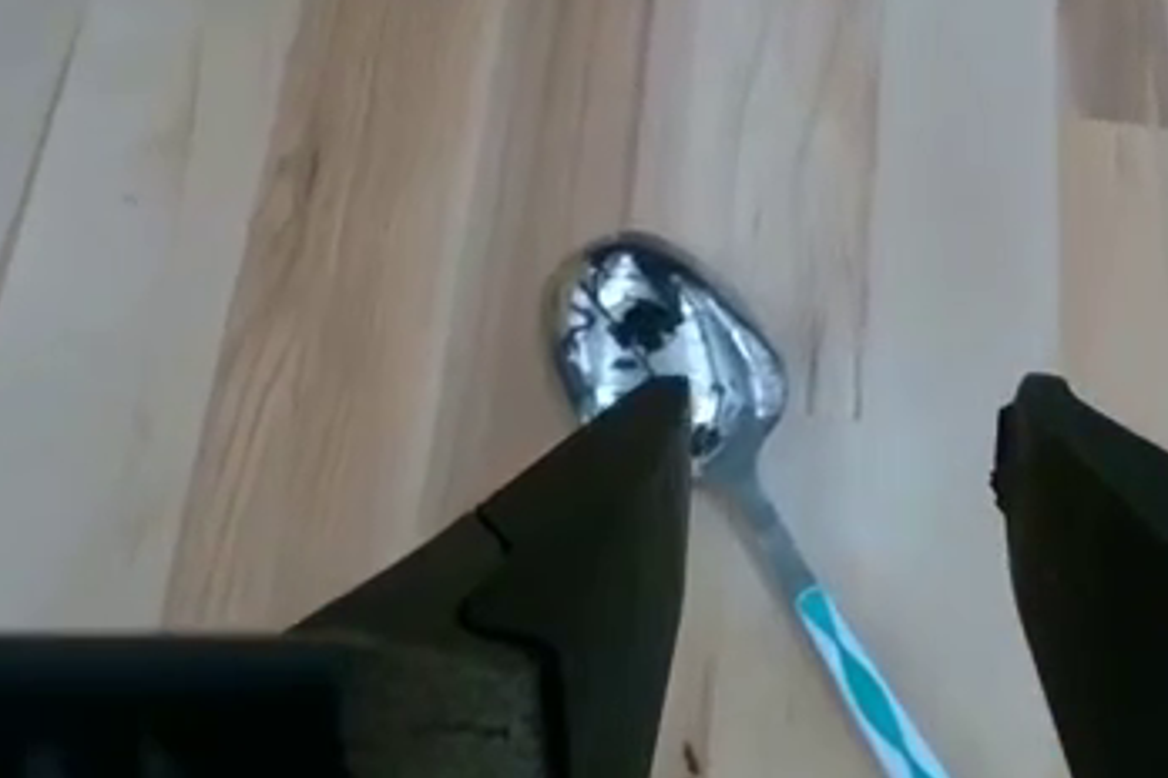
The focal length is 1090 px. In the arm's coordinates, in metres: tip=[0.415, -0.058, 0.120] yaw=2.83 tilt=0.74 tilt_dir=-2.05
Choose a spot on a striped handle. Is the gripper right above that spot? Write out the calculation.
Striped handle: pixel (857, 672)
Where the gripper would land: (707, 547)
Error right in the image ≈ 0.029 m
Error up in the image ≈ -0.023 m
Image right, in the arm's axes = (cos(yaw), sin(yaw)) = (cos(2.83), sin(2.83)) = (-0.952, 0.307)
Image up, in the arm's axes = (-sin(yaw), cos(yaw)) = (-0.307, -0.952)
Move = error right * image right + error up * image up = 0.029 * (-0.952, 0.307) + (-0.023) * (-0.307, -0.952) = (-0.021, 0.031) m
New position = tip + move = (0.415, -0.058) + (-0.021, 0.031) = (0.394, -0.027) m
Distance to move = sqrt((-0.021)^2 + 0.031^2) = 0.037 m
Lined up (within 0.02 m)? 0.037 >= 0.02, so no
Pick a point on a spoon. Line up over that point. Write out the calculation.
Spoon: pixel (642, 320)
Where the gripper would land: (707, 547)
Error right in the image ≈ -0.015 m
Error up in the image ≈ 0.043 m
Image right, in the arm's axes = (cos(yaw), sin(yaw)) = (cos(2.83), sin(2.83)) = (-0.952, 0.307)
Image up, in the arm's axes = (-sin(yaw), cos(yaw)) = (-0.307, -0.952)
Move = error right * image right + error up * image up = -0.015 * (-0.952, 0.307) + 0.043 * (-0.307, -0.952) = (0.001, -0.046) m
New position = tip + move = (0.415, -0.058) + (0.001, -0.046) = (0.416, -0.104) m
Distance to move = sqrt(0.001^2 + (-0.046)^2) = 0.046 m
Lined up before the move (within 0.02 m)? 0.046 >= 0.02, so no
